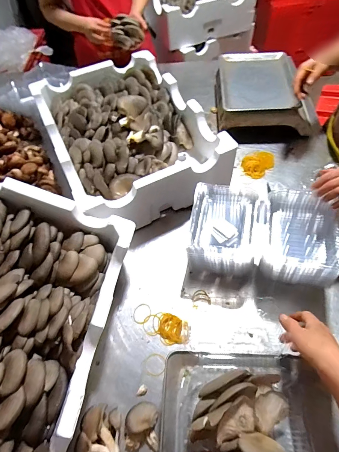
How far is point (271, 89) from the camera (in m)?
0.983
